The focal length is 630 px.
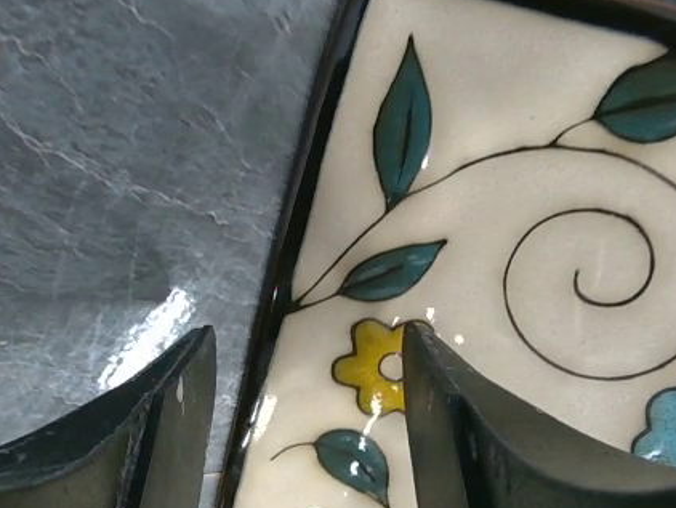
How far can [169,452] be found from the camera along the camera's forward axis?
3.94 inches

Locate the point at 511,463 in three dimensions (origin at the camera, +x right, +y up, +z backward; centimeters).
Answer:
(2.0, -2.4, -7.2)

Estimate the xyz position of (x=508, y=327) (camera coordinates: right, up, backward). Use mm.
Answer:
(39, -17, -146)

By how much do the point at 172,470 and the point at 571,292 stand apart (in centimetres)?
9.1

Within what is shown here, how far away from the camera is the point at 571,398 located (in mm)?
146

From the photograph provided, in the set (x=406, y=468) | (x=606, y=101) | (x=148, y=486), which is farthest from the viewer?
(x=406, y=468)

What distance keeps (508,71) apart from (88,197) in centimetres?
9.0

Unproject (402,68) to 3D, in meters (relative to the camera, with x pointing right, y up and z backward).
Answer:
(0.014, 0.040, -0.137)

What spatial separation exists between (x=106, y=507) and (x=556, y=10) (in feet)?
0.384

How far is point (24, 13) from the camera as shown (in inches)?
4.18

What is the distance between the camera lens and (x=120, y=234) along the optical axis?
0.137 metres

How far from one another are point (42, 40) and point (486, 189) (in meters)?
0.093

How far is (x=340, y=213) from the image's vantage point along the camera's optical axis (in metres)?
0.153

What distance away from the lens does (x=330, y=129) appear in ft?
0.486

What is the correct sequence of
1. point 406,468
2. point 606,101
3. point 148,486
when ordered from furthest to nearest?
point 406,468 → point 606,101 → point 148,486

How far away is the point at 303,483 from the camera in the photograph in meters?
0.184

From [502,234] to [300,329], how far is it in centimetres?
5.9

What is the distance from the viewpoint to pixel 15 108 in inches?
4.41

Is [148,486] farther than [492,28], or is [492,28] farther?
[492,28]

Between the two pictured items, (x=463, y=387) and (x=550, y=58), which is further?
(x=550, y=58)

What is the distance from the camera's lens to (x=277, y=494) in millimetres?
189

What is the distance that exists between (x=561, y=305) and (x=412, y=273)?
0.034m

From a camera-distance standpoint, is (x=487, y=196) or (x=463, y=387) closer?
(x=463, y=387)
